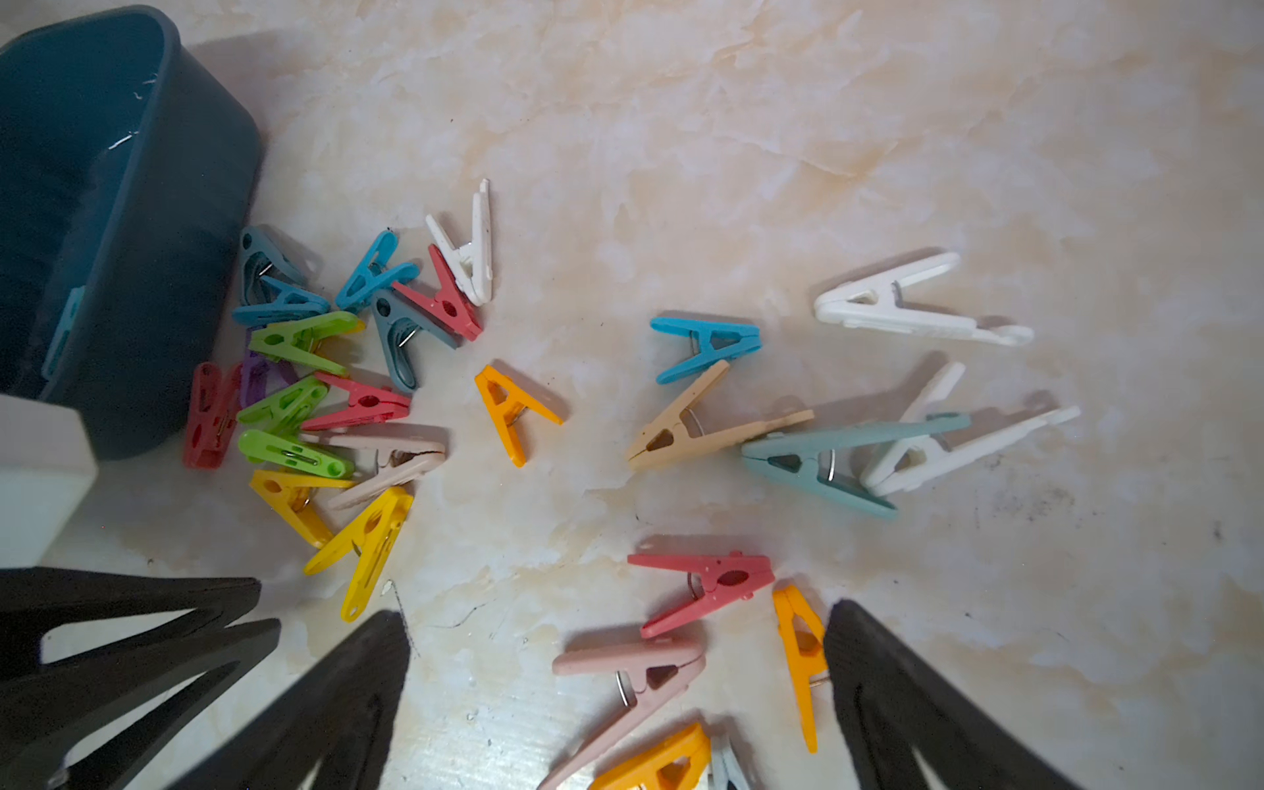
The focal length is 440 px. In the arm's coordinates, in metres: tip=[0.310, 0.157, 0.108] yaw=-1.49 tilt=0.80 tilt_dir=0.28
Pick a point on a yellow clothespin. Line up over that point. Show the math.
Yellow clothespin: at (370, 533)
Where the gripper would land: (670, 592)
Error right in the image ≈ -0.139 m
Error up in the image ≈ 0.022 m
Image right, in the arm's axes = (cos(yaw), sin(yaw)) = (cos(-1.49), sin(-1.49)) = (0.081, -0.997)
Image up, in the arm's axes = (-sin(yaw), cos(yaw)) = (0.997, 0.081)
Move = error right × image right + error up × image up = -0.139 × (0.081, -0.997) + 0.022 × (0.997, 0.081) = (0.011, 0.140) m
Target = tip + move = (0.310, 0.157) + (0.011, 0.140) = (0.321, 0.297) m
Length of the move = √(0.011² + 0.140²) = 0.140 m
Lined up before the move (within 0.02 m)? 0.140 ≥ 0.02, so no
